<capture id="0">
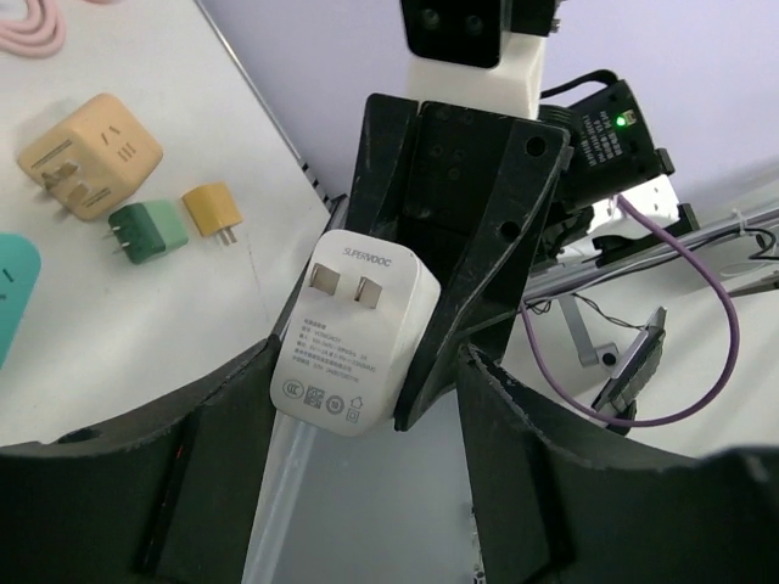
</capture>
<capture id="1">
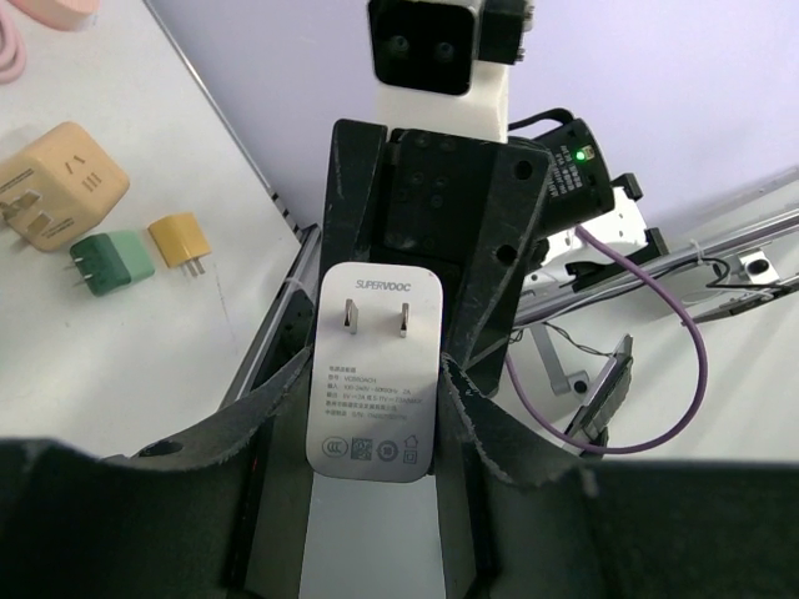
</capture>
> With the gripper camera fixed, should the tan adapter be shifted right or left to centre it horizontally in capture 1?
right
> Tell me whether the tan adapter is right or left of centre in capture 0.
left
